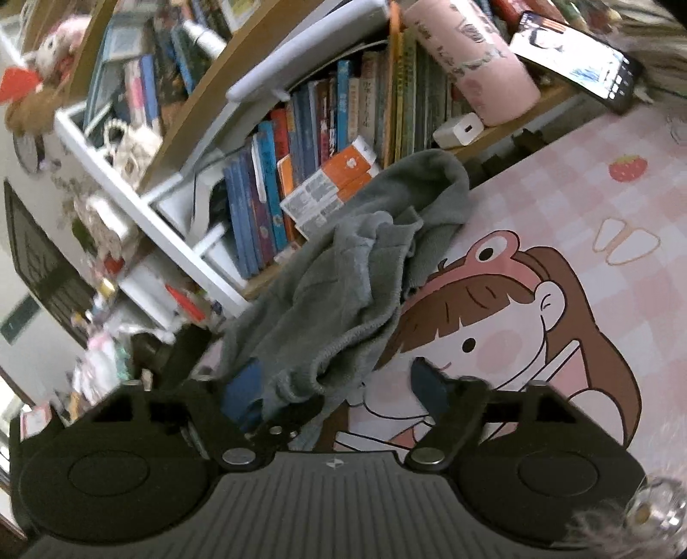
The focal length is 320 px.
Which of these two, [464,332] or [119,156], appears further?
[119,156]

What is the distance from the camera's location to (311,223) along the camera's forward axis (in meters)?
0.456

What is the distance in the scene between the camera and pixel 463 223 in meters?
0.285

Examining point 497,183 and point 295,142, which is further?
point 295,142

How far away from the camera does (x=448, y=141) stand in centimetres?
33.3

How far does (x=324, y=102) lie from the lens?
1.276 ft

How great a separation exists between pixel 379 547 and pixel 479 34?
37.6 centimetres

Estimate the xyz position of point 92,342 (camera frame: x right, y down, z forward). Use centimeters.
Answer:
(-58.5, 13.7, 61.6)

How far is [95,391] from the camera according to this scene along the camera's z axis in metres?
0.570

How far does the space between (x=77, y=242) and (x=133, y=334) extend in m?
0.942

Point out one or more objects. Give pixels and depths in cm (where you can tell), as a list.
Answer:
- mat [601,258]: 13.8 cm
- phone [576,69]
- garment [344,275]
- pink cylinder [472,56]: 24.0 cm
- white charger [457,129]: 31.2 cm

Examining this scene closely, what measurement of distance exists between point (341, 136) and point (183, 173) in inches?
14.22

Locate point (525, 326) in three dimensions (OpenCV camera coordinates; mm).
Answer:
(110, 23, 157)

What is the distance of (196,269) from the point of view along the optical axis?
0.546 m

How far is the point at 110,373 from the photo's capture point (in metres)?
0.601

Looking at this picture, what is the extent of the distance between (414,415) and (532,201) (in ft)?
0.650

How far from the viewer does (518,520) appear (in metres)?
0.034

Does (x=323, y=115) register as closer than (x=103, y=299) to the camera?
Yes
